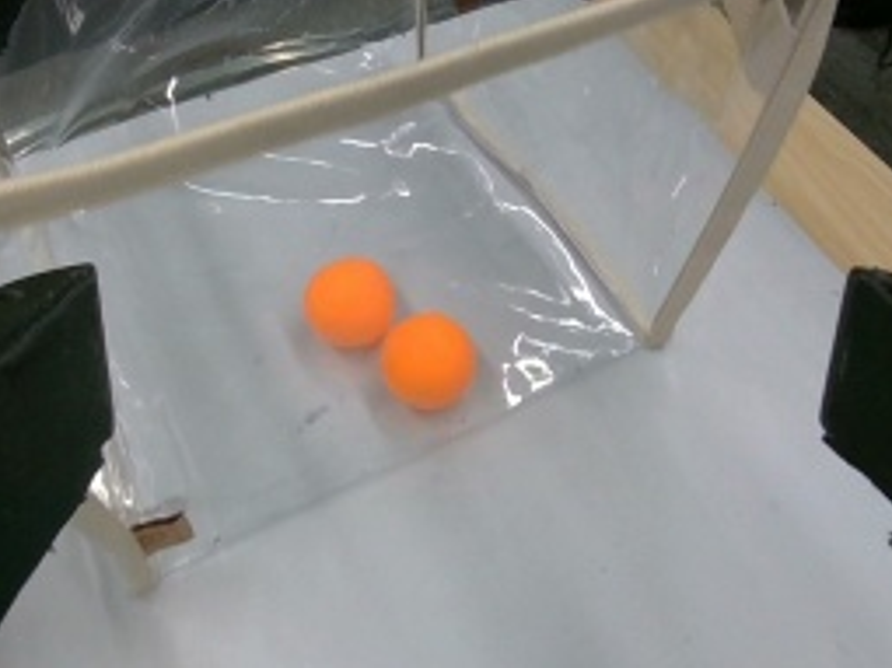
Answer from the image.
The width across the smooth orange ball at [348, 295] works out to 4.0 cm.
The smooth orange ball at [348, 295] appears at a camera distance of 33.2 cm.
